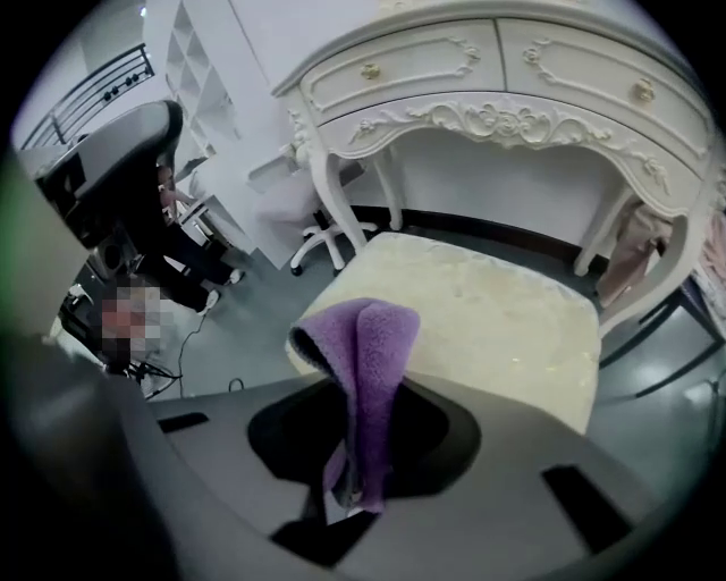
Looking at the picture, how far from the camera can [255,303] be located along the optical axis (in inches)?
38.85

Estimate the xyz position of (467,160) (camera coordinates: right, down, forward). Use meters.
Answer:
(0.401, -0.500, 0.530)

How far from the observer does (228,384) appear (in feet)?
2.391

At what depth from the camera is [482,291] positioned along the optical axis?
16.5cm

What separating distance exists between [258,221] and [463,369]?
1102 mm

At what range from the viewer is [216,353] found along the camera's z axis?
0.870m

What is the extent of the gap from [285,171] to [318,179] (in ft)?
1.989

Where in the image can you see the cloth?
[369,339]

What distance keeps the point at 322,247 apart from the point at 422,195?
655 mm

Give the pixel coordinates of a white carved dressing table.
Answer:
[512, 102]

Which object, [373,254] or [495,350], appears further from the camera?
[373,254]

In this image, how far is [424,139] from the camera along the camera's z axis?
1.809 ft

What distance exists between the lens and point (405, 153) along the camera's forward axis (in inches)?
25.35

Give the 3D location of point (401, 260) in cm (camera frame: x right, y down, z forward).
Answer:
(4.5, -3.5, 22.2)

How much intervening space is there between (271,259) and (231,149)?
67.6 cm

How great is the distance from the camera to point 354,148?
31.6 centimetres

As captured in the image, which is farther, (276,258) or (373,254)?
(276,258)

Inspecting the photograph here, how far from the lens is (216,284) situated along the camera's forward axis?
4.325ft

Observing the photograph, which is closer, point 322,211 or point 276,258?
point 322,211
